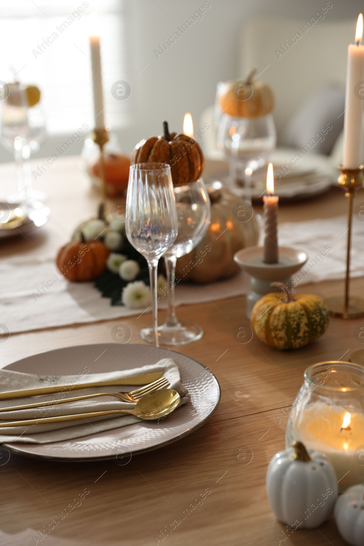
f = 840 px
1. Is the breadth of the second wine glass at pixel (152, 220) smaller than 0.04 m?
nope
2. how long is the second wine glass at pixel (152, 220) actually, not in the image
0.24 m
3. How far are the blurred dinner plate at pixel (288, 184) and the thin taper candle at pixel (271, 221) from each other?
0.57 m
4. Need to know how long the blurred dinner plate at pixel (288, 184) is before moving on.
0.23 m
